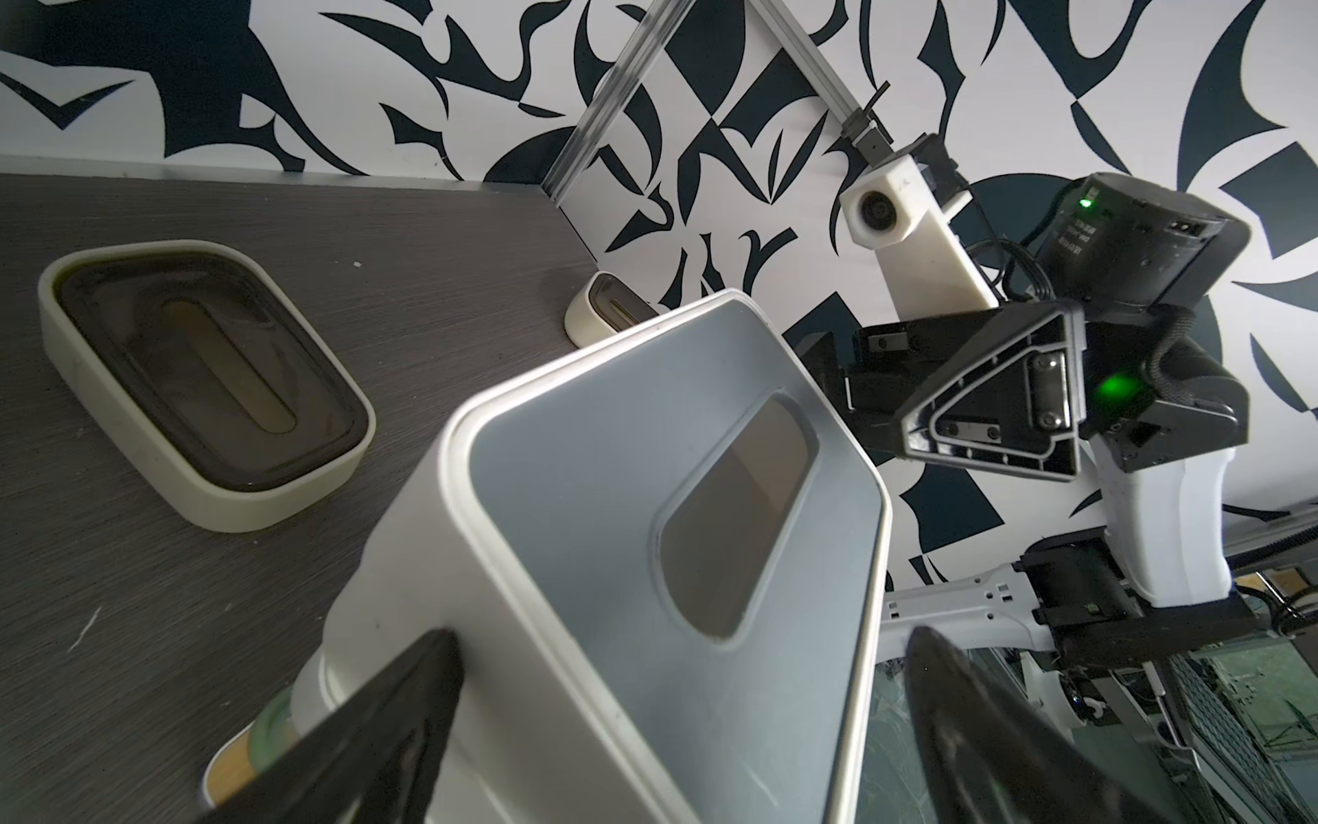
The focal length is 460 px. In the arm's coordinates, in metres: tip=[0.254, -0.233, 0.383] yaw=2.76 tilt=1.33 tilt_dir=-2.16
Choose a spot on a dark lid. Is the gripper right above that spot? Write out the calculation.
Dark lid: pixel (200, 378)
Where the gripper would land: (670, 657)
Gap right in the image ≈ -0.178 m
Gap up in the image ≈ 0.201 m
Image right, in the arm's axes = (cos(yaw), sin(yaw)) = (cos(2.76), sin(2.76)) = (-0.928, 0.372)
Image up, in the arm's axes = (-sin(yaw), cos(yaw)) = (-0.372, -0.928)
Move = gap right × image right + gap up × image up = -0.178 × (-0.928, 0.372) + 0.201 × (-0.372, -0.928) = (0.090, -0.253) m
New position = tip + move = (0.254, -0.233) + (0.090, -0.253) = (0.344, -0.486) m
Distance to move = √(0.090² + (-0.253)²) = 0.269 m
Lined up (within 0.02 m)? 0.269 ≥ 0.02, so no
